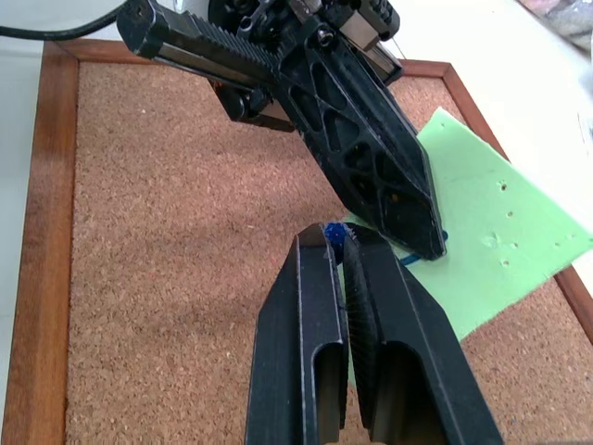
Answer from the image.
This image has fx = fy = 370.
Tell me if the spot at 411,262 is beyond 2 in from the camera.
Yes

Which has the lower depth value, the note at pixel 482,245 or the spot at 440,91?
For the note at pixel 482,245 versus the spot at 440,91, closer to the camera is the note at pixel 482,245.

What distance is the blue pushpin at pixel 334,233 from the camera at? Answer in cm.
Along the camera's viewing axis, the blue pushpin at pixel 334,233 is 9.4 cm out.

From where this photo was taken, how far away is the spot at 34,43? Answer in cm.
Along the camera's viewing axis, the spot at 34,43 is 22.6 cm out.

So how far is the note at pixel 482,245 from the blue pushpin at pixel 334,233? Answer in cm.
As the crow flies, the note at pixel 482,245 to the blue pushpin at pixel 334,233 is 4.4 cm.

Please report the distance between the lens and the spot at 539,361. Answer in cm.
From where the picture was taken, the spot at 539,361 is about 19.0 cm away.

